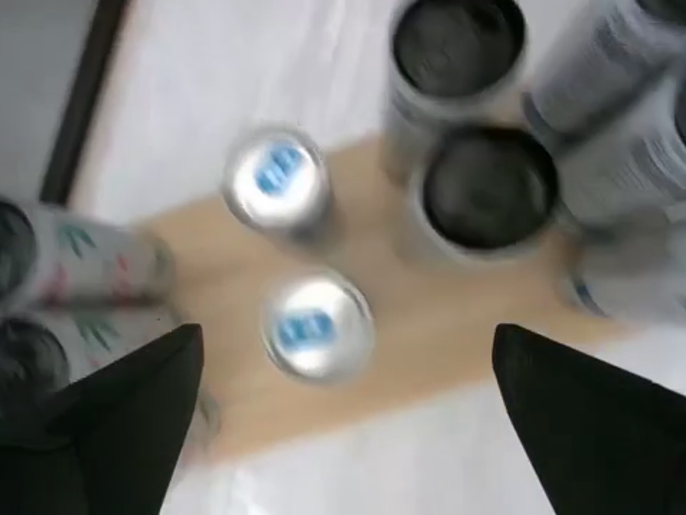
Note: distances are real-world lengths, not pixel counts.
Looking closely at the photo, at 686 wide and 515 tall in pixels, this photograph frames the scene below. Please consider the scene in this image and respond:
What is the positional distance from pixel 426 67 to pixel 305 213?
8.0 cm

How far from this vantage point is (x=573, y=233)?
0.32 meters

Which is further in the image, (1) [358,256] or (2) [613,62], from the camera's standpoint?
(1) [358,256]

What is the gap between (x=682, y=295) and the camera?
214 millimetres

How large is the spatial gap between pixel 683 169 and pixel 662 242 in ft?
0.16

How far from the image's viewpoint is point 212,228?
0.35m

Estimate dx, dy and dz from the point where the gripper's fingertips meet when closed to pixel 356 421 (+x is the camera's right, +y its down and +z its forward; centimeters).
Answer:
(0.9, 9.7, 22.4)

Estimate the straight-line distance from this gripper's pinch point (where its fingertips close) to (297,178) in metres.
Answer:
0.12

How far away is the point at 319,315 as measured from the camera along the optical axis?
20.8cm

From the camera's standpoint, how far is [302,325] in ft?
0.68

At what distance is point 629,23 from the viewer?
201 mm

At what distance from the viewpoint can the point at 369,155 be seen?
34.9 cm

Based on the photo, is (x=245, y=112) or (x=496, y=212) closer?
(x=496, y=212)

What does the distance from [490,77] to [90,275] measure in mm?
215

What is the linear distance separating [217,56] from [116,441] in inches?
16.22

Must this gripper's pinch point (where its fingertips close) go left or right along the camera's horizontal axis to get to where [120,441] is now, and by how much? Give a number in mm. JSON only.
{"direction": "left", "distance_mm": 33}

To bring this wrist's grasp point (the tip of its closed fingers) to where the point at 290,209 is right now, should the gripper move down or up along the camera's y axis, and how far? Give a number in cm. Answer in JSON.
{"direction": "up", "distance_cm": 4.2}

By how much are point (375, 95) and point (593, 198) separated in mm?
207

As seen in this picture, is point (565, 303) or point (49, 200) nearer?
point (565, 303)

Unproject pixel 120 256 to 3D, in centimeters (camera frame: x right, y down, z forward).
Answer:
(-13.3, 0.0, 26.5)

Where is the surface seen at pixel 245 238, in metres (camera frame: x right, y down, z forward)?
(-0.075, -0.015, 0.348)

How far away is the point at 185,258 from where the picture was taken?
1.144ft

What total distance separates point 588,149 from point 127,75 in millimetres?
381

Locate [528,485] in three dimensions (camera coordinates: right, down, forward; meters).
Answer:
(0.144, 0.178, 0.371)

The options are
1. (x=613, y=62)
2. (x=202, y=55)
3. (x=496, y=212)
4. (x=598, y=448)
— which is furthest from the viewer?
(x=202, y=55)

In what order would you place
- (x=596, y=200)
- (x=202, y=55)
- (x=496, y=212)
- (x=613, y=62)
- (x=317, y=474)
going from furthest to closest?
(x=202, y=55) > (x=317, y=474) > (x=596, y=200) > (x=613, y=62) > (x=496, y=212)

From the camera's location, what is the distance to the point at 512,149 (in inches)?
7.54
